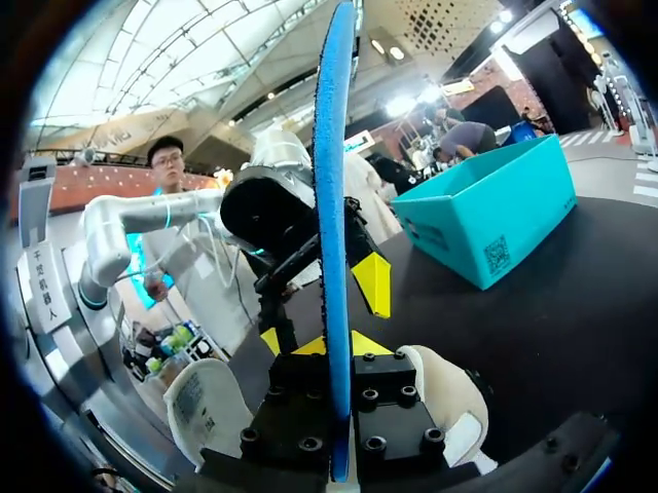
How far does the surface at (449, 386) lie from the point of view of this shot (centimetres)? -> 7.9cm
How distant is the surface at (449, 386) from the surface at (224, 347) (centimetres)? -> 95.9cm
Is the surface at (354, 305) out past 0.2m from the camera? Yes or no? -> Yes
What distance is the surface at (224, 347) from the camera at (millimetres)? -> 771mm
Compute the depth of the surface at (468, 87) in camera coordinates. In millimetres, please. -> 3890mm
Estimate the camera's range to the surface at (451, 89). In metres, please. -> 4.130m
